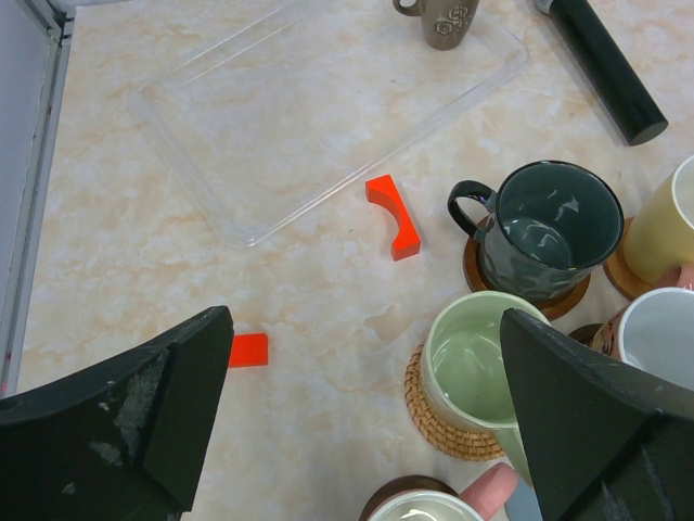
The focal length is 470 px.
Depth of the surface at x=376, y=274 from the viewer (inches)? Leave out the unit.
16.7

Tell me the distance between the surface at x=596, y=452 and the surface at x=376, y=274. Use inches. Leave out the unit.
13.4

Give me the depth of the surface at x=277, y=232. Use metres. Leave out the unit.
0.448

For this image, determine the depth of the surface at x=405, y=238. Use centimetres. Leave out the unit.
40.9

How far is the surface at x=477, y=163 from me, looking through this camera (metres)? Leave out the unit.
0.462

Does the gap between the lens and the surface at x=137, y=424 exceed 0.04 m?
Yes

